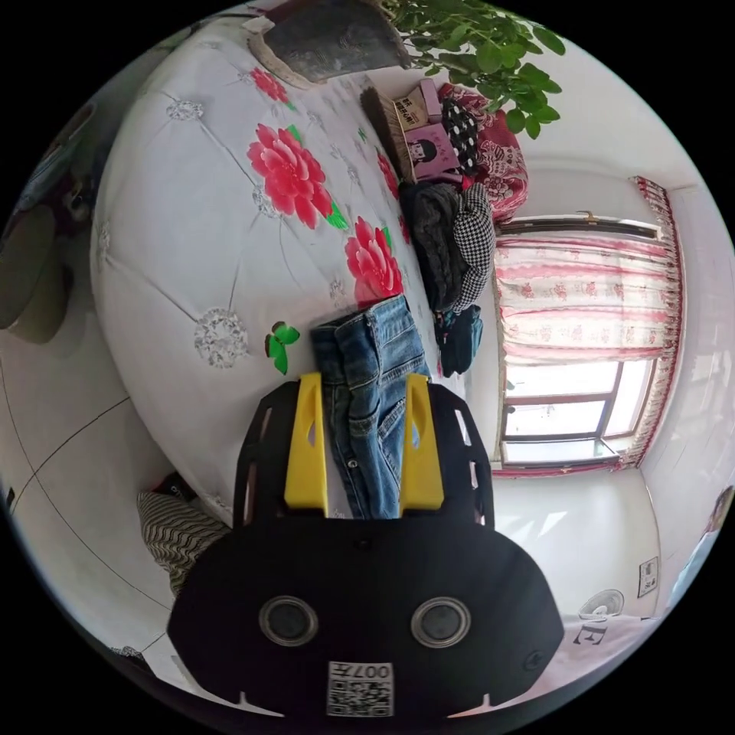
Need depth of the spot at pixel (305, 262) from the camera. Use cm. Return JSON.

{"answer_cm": 18.6}

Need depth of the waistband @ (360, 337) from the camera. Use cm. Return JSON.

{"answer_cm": 16.5}

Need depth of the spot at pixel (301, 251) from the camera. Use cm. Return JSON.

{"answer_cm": 18.1}

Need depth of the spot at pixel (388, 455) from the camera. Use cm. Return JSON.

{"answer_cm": 23.5}

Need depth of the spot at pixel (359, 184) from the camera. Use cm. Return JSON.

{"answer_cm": 29.5}

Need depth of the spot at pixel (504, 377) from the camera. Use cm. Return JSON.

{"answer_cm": 218.5}

